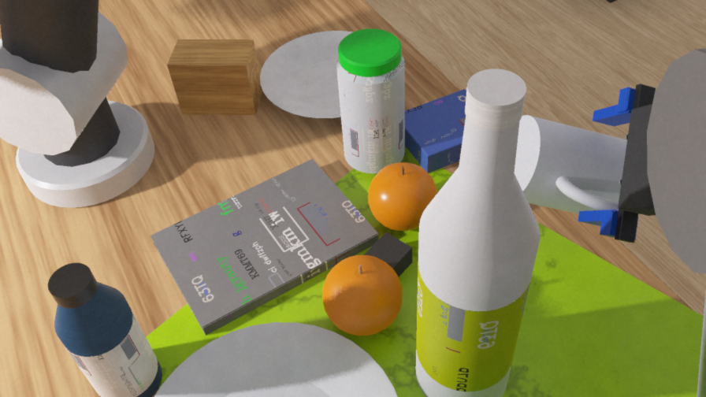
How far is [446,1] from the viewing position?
7.516ft

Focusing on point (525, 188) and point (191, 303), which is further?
point (191, 303)

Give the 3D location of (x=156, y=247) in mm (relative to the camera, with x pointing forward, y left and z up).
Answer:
(688, 194, -49)

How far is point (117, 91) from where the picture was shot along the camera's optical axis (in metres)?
0.86

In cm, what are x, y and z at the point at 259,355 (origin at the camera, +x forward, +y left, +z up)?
(58.9, 7.9, -13.3)

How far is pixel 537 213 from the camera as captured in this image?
27.26 inches

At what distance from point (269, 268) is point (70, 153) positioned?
246 millimetres

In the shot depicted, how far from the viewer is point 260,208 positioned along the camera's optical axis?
699 mm

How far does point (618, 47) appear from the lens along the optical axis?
2.08m

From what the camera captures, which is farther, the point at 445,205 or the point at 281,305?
the point at 281,305

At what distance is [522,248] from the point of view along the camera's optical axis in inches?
16.43

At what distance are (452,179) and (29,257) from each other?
0.48 m

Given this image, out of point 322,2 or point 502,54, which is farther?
point 502,54

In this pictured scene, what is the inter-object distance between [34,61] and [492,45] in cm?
169.2

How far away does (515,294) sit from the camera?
442 millimetres

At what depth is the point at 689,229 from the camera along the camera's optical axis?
30.9 centimetres

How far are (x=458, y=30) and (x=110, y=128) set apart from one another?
5.345 ft
